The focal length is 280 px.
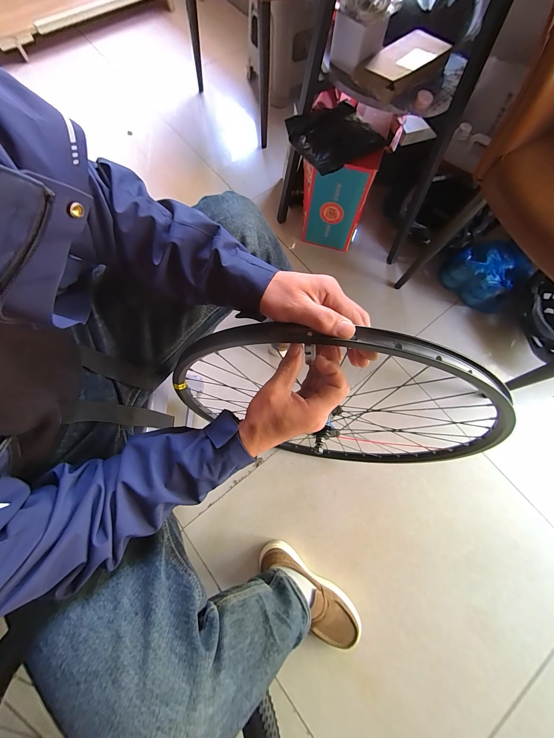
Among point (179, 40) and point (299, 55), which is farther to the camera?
point (179, 40)

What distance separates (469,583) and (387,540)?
20.7 centimetres

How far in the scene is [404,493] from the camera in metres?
0.739

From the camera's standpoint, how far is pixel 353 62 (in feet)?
2.009

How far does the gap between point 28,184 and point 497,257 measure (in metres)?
1.082

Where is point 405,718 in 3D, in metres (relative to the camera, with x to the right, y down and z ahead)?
(0.279, 0.758, 0.599)

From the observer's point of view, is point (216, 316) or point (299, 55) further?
point (299, 55)

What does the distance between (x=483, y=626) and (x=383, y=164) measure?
4.472 ft

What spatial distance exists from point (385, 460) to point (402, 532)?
0.692 ft

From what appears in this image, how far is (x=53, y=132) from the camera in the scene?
0.245m

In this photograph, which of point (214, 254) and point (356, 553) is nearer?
point (214, 254)

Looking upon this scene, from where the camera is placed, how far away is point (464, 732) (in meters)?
0.588

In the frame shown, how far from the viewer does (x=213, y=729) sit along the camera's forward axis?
0.259 m

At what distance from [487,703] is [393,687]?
20.1 centimetres

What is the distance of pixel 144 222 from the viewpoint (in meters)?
0.317

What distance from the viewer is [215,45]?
4.100 ft

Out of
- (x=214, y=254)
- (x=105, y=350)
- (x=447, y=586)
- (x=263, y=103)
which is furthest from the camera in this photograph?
(x=263, y=103)

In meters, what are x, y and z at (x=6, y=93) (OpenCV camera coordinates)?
(-0.214, -0.219, 0.219)

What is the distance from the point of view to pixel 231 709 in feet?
0.963

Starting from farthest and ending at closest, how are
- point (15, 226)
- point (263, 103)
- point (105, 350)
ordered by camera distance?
point (263, 103), point (105, 350), point (15, 226)

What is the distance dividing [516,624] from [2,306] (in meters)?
1.086

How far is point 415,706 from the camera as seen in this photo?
1.989ft

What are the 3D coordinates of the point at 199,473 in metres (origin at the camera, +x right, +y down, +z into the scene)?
(-0.091, 0.123, 0.324)
